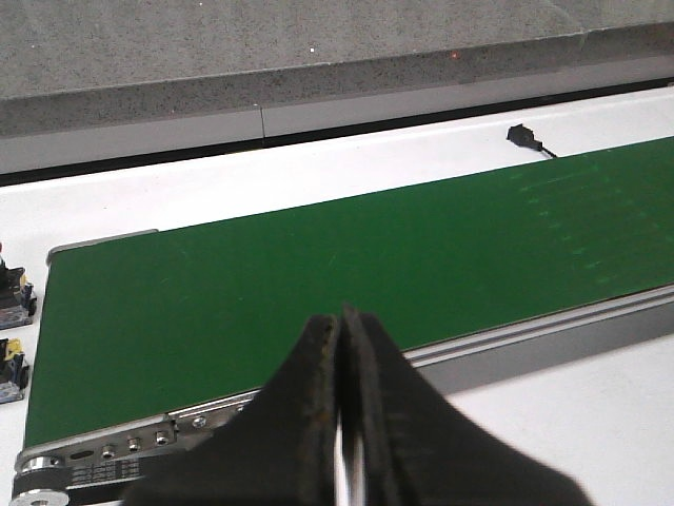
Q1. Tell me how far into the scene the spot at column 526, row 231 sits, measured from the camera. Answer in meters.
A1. about 0.393 m

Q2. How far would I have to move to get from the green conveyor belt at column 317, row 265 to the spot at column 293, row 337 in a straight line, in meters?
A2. about 0.062 m

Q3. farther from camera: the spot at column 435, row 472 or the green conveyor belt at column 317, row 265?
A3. the green conveyor belt at column 317, row 265

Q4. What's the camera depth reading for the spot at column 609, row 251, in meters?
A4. about 0.377 m

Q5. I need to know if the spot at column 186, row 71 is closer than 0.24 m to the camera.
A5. no

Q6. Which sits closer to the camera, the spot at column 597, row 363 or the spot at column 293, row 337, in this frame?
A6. the spot at column 293, row 337

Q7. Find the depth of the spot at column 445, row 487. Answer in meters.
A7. about 0.057 m

